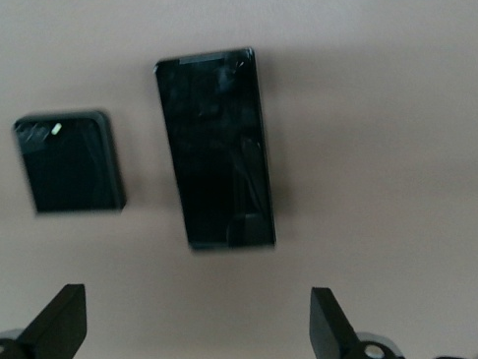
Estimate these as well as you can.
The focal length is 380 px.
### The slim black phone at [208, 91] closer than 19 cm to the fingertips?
yes

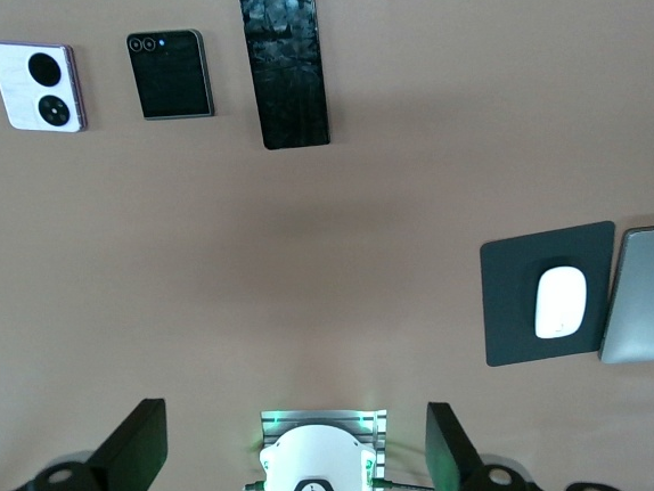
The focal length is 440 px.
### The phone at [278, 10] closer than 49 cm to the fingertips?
yes

